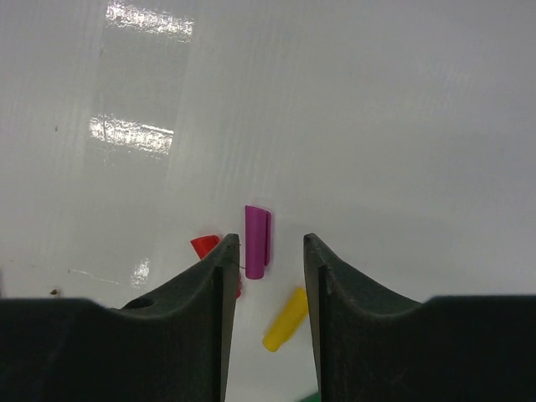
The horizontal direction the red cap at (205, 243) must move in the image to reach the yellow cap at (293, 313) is right.
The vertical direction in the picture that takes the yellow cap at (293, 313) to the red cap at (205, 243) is up.
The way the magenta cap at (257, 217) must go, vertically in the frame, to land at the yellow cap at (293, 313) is down.
